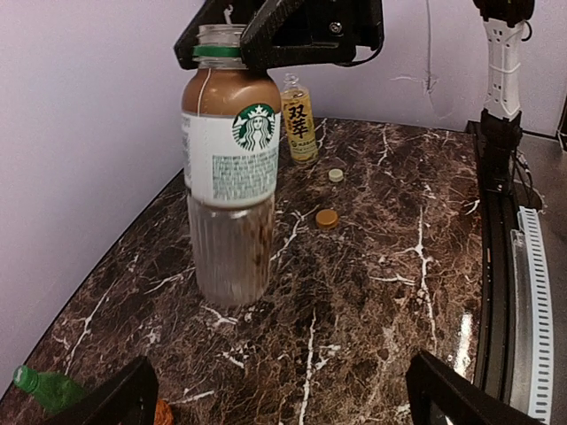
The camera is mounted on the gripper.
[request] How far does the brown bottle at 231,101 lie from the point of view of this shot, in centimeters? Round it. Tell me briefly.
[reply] The z-distance from the camera to the brown bottle at 231,101 is 13 cm.
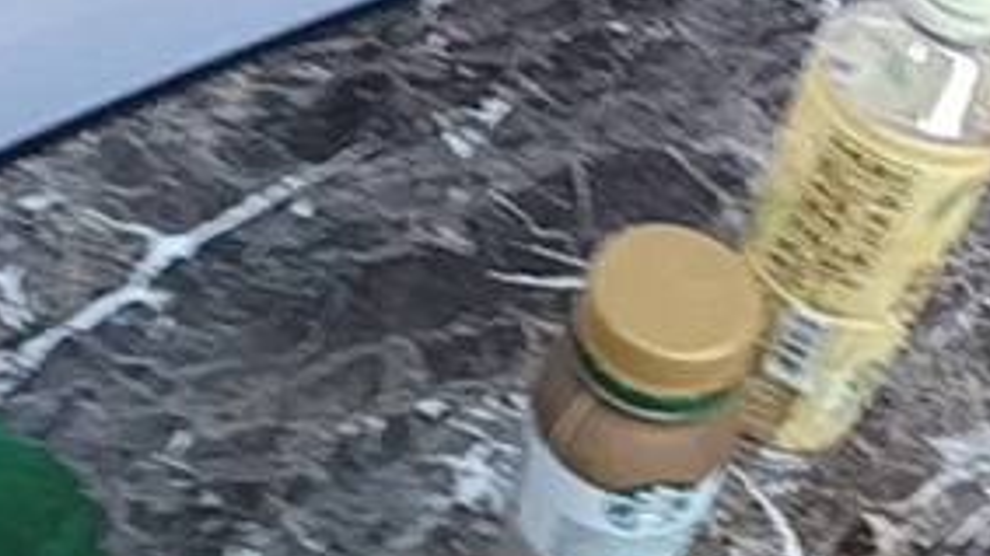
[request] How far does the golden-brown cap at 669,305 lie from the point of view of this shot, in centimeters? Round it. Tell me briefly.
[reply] The z-distance from the camera to the golden-brown cap at 669,305 is 25 cm.
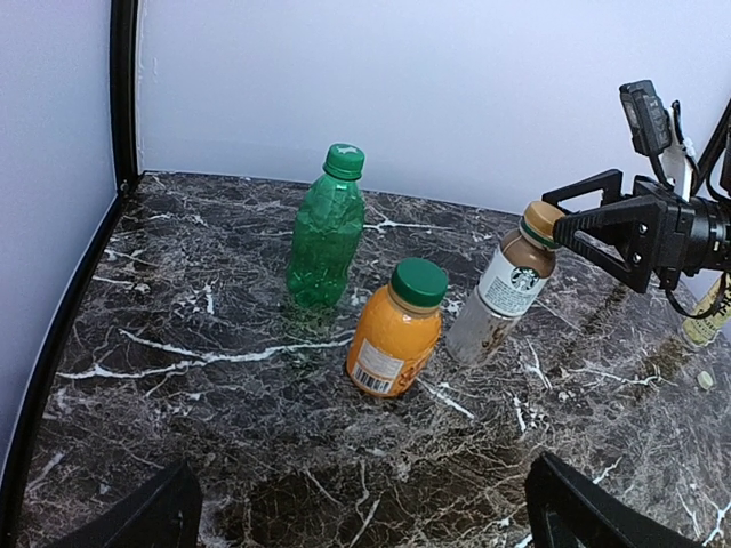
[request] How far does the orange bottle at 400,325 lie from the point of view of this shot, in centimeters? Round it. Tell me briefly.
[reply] The z-distance from the camera to the orange bottle at 400,325 is 27 cm.
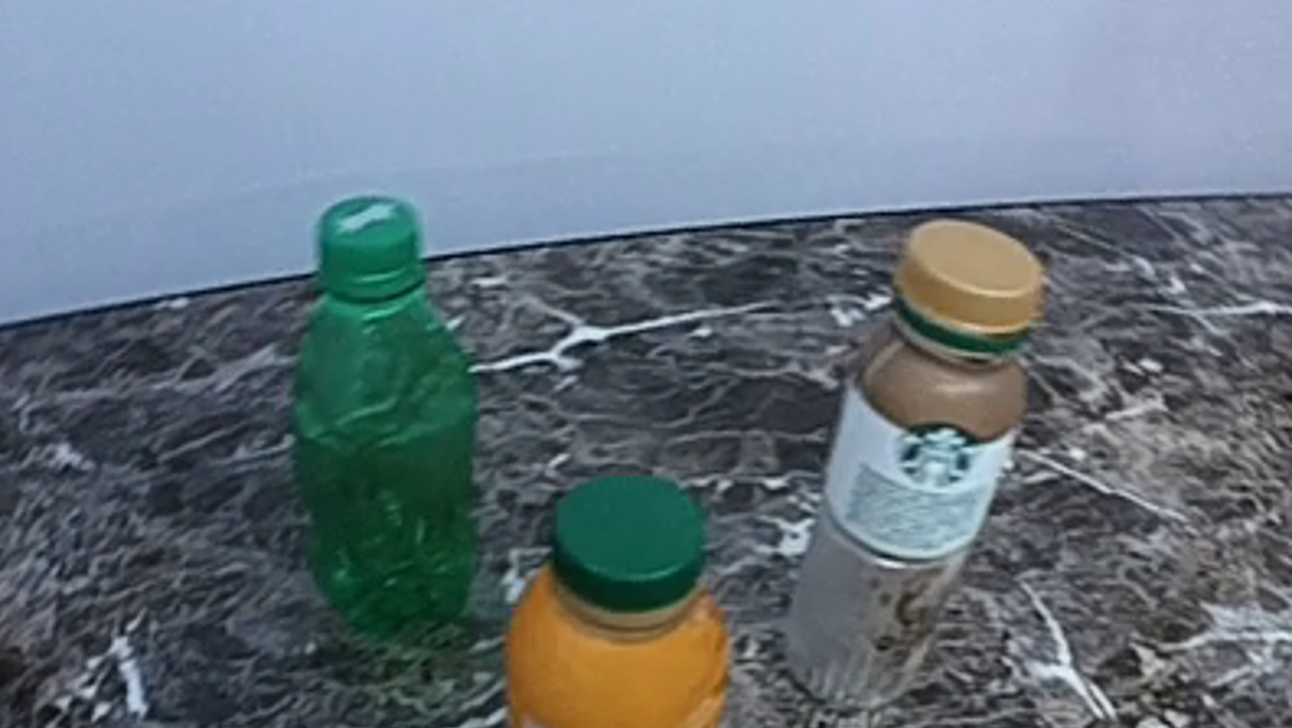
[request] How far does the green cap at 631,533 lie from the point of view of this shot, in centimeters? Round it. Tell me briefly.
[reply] The z-distance from the camera to the green cap at 631,533 is 28 cm.
